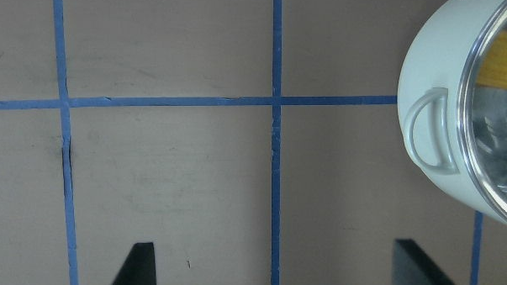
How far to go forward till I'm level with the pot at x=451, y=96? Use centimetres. 16.1 centimetres
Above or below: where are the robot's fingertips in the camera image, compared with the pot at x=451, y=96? Below
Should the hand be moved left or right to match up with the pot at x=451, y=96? Right
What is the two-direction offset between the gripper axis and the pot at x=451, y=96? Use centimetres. Right: 15.9 centimetres, up: 5.2 centimetres
